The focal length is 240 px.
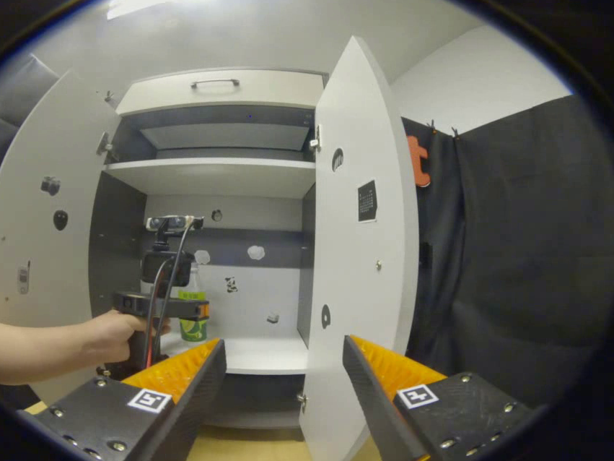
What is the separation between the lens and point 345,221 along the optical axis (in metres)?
0.29

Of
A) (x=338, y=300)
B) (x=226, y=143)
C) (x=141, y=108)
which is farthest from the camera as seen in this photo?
(x=226, y=143)

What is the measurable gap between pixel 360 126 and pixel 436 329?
1.06 metres

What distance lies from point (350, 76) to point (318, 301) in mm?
407

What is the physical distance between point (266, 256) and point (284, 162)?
1.142 ft

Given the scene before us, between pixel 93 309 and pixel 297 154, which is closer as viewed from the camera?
pixel 93 309

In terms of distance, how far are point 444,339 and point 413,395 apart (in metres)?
1.16

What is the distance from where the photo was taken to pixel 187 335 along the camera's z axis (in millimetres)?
472

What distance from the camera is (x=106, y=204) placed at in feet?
1.25

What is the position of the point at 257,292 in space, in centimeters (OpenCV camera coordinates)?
(-14.9, 21.2, 66.6)

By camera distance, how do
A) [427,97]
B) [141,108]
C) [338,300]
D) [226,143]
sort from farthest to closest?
[427,97] > [226,143] > [141,108] > [338,300]

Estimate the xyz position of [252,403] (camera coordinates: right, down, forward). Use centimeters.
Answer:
(-13.5, 54.3, 45.9)

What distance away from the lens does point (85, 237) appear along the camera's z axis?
0.30 metres

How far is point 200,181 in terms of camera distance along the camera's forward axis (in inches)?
20.54

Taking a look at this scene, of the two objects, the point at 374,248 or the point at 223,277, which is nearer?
the point at 374,248

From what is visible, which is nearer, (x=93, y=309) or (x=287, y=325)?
(x=93, y=309)

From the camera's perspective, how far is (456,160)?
1014 millimetres

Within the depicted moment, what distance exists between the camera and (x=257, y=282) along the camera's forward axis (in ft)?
2.20

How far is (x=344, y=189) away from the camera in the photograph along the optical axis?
29.8cm

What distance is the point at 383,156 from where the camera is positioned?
0.20 metres

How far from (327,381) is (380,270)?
0.23 m

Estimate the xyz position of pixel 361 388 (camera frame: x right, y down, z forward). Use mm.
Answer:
(32, 93, 93)

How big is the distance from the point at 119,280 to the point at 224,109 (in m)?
0.56
